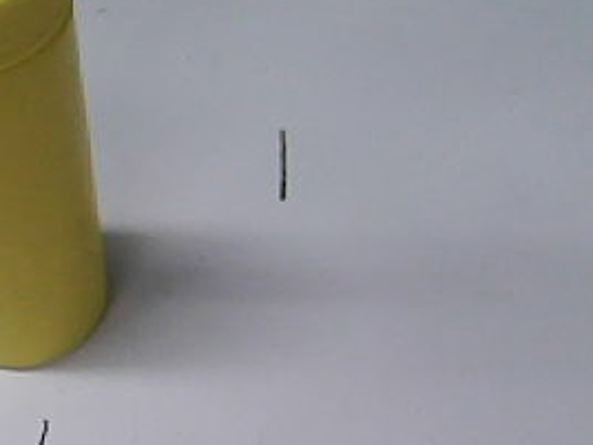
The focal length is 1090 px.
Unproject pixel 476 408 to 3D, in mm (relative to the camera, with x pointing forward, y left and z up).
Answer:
(390, -64, -66)

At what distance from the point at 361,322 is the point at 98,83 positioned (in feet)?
0.528

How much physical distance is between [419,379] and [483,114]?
5.38 inches

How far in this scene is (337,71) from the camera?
0.488m

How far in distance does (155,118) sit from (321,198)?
80mm

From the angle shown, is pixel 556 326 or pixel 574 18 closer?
pixel 556 326

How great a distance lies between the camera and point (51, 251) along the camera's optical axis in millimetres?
341

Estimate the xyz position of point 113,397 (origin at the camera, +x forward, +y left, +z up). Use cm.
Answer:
(38.2, 6.5, -6.2)

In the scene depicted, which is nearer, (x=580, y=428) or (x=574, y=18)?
(x=580, y=428)

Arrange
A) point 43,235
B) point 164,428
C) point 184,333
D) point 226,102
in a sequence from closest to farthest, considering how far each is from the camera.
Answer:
point 43,235 → point 164,428 → point 184,333 → point 226,102

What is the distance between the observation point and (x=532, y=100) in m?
0.485

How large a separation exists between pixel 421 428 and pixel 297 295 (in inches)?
2.75

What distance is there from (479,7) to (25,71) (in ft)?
0.950

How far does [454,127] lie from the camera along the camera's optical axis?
0.473 meters

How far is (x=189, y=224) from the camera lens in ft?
1.415

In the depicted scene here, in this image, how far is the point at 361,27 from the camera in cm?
50.6

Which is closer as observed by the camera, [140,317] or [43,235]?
[43,235]

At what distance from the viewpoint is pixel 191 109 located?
469mm

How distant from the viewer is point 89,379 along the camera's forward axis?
385 millimetres

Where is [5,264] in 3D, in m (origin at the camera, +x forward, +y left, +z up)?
(0.335, 0.091, -0.013)

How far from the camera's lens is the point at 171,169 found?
448 mm

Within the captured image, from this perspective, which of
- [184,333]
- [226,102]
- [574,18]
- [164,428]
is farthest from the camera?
[574,18]

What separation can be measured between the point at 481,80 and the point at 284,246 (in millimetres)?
127
